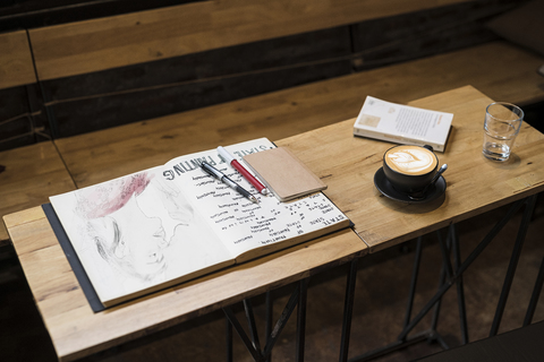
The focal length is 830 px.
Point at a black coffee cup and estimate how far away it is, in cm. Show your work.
Location: (409, 167)
Edge pixels: (383, 170), (438, 165)
Span in the image = √((438 - 383)² + (170 - 165)²) = 55 px
Physical span ≈ 8.9 cm
Distance = focal length × physical span / span in the image = 830 × 8.9 / 55 = 134.3 cm
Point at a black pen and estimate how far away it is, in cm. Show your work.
Location: (227, 181)
Edge pixels: (200, 163), (257, 201)
Span in the image = √((257 - 200)² + (201 - 163)²) = 69 px
Physical span ≈ 11.5 cm
Distance = focal length × physical span / span in the image = 830 × 11.5 / 69 = 138.3 cm
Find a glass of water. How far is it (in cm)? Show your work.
Location: (501, 129)
Edge pixels: (494, 158), (507, 103)
Span in the image = √((507 - 494)² + (158 - 103)²) = 57 px
Physical span ≈ 10.1 cm
Distance = focal length × physical span / span in the image = 830 × 10.1 / 57 = 147.1 cm
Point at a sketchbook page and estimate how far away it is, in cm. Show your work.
Location: (245, 213)
Edge pixels: (166, 170), (345, 222)
Span in the image = √((345 - 166)² + (222 - 170)²) = 186 px
Physical span ≈ 29.4 cm
Distance = focal length × physical span / span in the image = 830 × 29.4 / 186 = 131.2 cm
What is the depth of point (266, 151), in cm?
143.7
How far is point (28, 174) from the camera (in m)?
1.870
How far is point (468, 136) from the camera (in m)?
1.517
